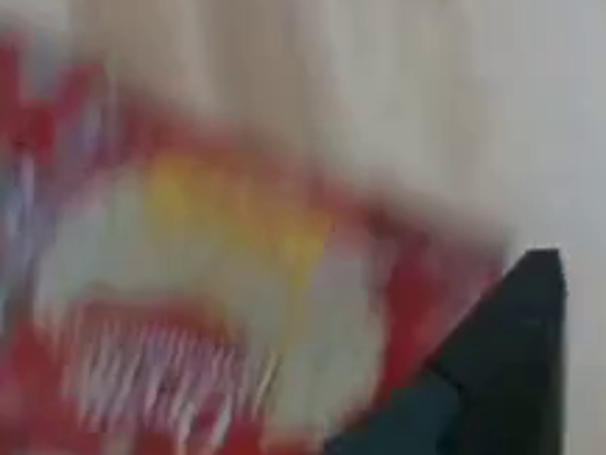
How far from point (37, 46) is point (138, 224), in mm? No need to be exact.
The distance is about 75mm.
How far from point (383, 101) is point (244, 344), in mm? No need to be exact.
The distance is about 83mm.
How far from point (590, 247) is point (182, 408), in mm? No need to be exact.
The distance is about 127mm.
